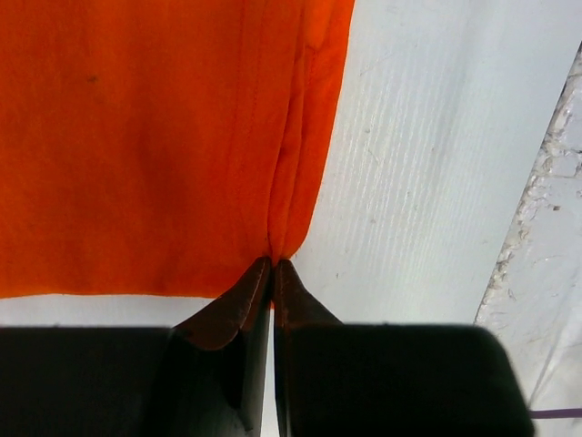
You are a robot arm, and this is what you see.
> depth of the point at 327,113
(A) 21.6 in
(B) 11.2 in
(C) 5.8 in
C
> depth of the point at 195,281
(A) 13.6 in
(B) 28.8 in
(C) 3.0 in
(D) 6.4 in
D
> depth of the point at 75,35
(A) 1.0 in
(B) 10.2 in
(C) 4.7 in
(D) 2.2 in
C
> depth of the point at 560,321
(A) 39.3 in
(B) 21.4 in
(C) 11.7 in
C
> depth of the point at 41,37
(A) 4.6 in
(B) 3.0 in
A
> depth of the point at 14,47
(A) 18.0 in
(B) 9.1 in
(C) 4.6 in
C
